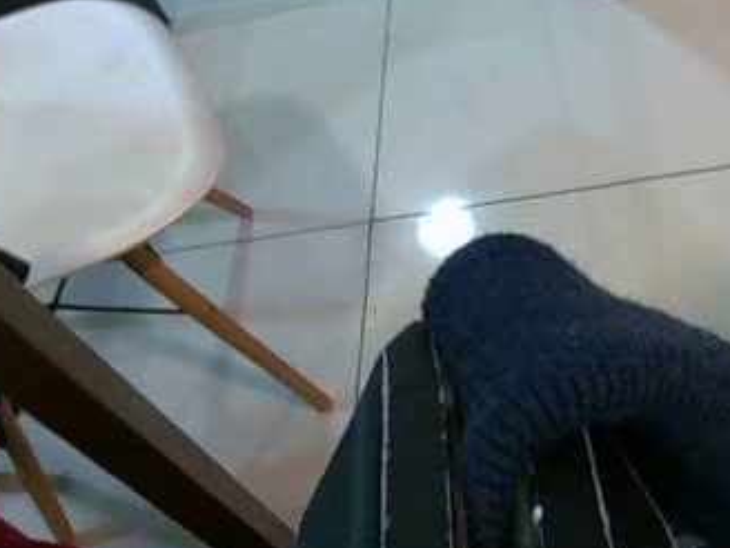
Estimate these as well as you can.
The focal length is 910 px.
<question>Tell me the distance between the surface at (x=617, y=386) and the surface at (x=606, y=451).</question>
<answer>0.6 cm</answer>
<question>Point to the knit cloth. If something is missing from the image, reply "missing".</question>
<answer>(x=699, y=460)</answer>
